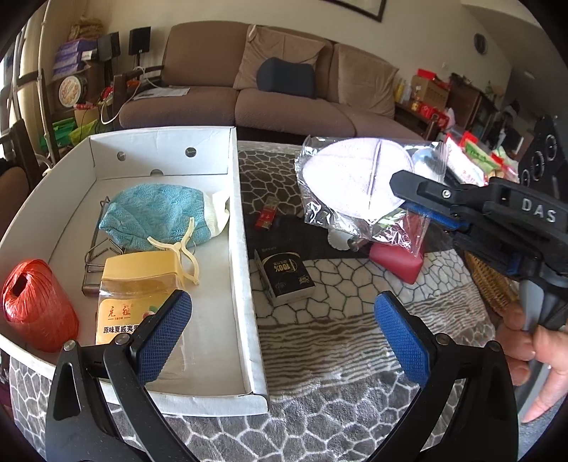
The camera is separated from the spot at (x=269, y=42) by 103.3 centimeters.
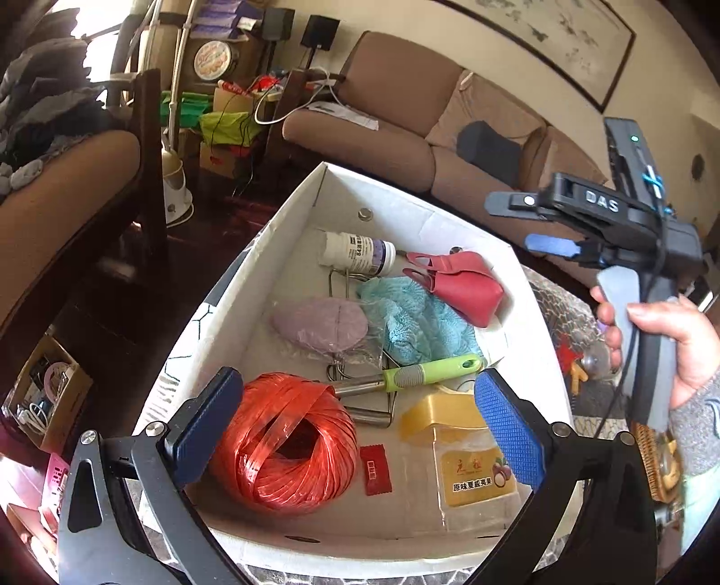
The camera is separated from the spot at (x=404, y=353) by 25.8 centimeters.
